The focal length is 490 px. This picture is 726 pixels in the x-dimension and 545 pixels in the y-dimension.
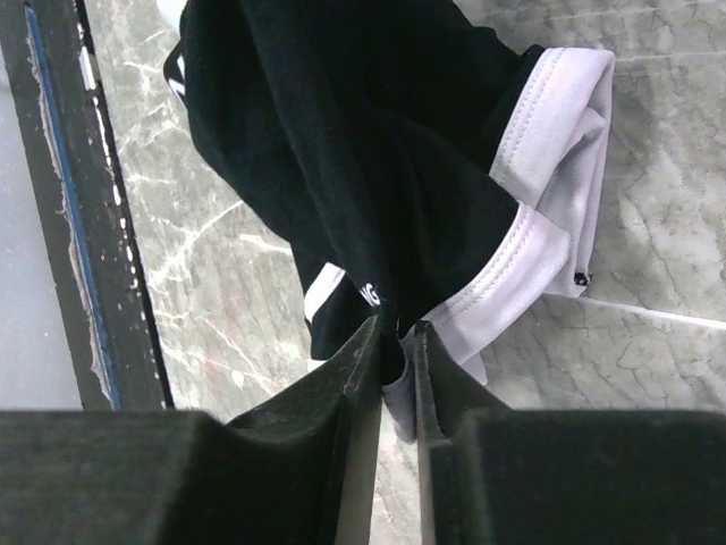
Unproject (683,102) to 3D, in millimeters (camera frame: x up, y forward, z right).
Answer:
(52, 138, 97)

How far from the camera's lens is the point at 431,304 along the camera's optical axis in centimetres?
14.6

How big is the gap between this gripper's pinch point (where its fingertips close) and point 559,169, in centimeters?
7.3

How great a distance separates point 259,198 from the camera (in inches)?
6.62

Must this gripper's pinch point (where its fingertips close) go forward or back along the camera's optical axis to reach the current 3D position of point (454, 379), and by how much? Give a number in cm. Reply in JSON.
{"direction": "back", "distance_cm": 5.4}

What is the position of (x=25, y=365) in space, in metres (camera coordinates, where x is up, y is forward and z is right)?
(-0.084, 0.478, -0.304)

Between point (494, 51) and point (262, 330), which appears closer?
point (494, 51)

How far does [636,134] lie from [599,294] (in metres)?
0.053

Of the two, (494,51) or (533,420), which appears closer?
(533,420)

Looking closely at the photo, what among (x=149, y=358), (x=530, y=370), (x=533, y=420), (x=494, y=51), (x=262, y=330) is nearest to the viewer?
(x=533, y=420)

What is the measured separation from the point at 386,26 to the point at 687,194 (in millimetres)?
112

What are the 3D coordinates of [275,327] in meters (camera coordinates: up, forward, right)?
(-0.029, 0.265, -0.045)

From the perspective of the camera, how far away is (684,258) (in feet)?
0.467

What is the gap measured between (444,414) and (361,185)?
0.243 ft

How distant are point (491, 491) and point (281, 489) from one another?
27 millimetres

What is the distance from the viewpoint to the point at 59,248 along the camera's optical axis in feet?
1.334

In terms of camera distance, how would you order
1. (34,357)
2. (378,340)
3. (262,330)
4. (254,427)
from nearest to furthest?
(254,427) → (378,340) → (262,330) → (34,357)

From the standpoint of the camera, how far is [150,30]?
31.0 centimetres

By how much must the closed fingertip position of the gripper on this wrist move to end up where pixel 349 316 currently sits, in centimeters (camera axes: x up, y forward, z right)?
(0.2, 3.7, -1.5)

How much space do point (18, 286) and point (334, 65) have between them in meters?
0.439

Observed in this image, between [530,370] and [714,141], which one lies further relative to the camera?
[530,370]

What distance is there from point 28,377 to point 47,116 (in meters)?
0.236

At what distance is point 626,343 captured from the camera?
156mm

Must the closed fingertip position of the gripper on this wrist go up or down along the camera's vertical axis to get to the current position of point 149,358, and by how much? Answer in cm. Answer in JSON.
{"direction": "down", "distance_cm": 4.0}

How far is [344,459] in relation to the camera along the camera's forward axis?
77mm

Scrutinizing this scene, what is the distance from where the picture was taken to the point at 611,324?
0.518 feet

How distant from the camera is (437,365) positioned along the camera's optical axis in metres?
0.103
